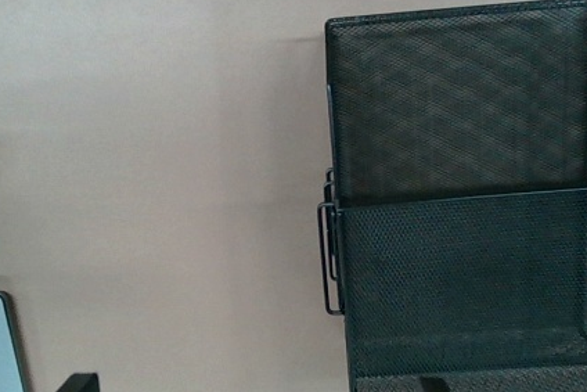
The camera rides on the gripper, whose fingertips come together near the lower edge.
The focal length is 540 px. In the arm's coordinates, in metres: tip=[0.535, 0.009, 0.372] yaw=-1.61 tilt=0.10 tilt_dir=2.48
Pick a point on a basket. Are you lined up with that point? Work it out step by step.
Basket: at (503, 214)
Going straight down, the gripper lands at: (306, 179)
Gap right in the image: about 0.193 m
Gap up in the image: about -0.034 m
Image right, in the arm's axes = (cos(yaw), sin(yaw)) = (cos(-1.61), sin(-1.61)) = (-0.039, -0.999)
Image up, in the arm's axes = (-sin(yaw), cos(yaw)) = (0.999, -0.039)
Move = gap right * image right + gap up * image up = 0.193 * (-0.039, -0.999) + (-0.034) * (0.999, -0.039) = (-0.041, -0.191) m
Target = tip + move = (0.535, 0.009) + (-0.041, -0.191) = (0.494, -0.182) m
Length of the move = sqrt((-0.041)^2 + (-0.191)^2) = 0.195 m
Lined up (within 0.02 m)? 0.195 >= 0.02, so no
